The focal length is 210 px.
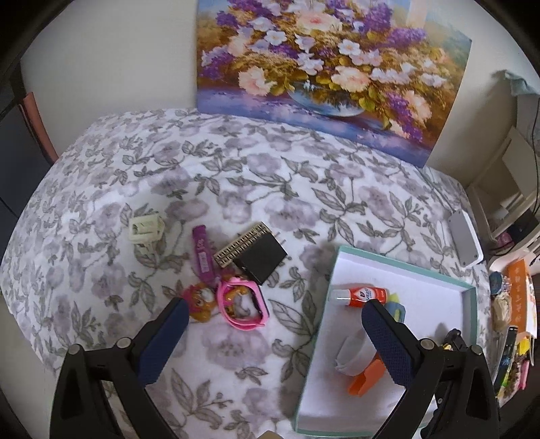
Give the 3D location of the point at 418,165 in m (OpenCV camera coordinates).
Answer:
(0.363, -0.181, 0.403)

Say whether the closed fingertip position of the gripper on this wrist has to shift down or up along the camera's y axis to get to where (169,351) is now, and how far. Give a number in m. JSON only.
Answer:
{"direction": "down", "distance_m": 0.019}

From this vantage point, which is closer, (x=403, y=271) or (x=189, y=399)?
(x=189, y=399)

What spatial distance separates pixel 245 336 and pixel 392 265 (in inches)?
8.53

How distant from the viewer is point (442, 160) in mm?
416

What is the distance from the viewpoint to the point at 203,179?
0.329 meters

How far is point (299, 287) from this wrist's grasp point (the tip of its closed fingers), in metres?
0.131

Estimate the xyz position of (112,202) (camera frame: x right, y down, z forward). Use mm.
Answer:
(-295, -65, 293)

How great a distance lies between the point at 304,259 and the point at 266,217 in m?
0.081

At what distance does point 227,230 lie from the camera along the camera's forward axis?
0.286 metres

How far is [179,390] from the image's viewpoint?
0.177 meters

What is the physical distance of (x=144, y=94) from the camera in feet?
1.432

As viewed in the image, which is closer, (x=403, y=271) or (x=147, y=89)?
(x=403, y=271)

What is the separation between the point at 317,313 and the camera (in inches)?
9.44

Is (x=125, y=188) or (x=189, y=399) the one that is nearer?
(x=189, y=399)

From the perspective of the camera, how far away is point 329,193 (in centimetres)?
33.1

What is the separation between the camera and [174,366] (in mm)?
192

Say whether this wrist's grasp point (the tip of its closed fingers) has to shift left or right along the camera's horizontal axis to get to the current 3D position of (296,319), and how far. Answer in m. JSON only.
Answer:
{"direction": "right", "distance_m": 0.027}

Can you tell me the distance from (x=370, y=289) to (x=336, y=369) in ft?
0.356

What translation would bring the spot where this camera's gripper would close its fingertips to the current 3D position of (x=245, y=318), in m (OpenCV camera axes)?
(-0.032, 0.061, 0.100)

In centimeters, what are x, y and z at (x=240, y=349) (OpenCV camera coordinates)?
(-3.8, 12.9, 21.2)

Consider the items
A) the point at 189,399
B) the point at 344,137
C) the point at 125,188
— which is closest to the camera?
the point at 189,399

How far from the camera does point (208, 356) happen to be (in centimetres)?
20.4

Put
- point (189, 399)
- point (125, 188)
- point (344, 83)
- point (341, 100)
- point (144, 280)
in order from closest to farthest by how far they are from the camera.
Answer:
point (189, 399) → point (144, 280) → point (125, 188) → point (344, 83) → point (341, 100)

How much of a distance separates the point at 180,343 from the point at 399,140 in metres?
0.562

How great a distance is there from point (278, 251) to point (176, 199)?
19.1cm

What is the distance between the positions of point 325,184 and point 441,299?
287 mm
